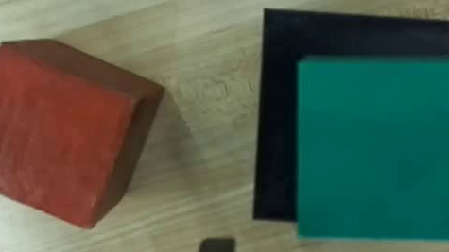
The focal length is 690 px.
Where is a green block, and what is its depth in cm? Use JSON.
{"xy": [388, 109], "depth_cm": 12.2}
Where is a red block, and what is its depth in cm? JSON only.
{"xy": [65, 114], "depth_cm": 23.4}
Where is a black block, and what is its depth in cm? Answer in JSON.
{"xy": [304, 34], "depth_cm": 20.1}
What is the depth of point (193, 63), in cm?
28.1
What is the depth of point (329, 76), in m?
0.12
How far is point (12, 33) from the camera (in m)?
0.28
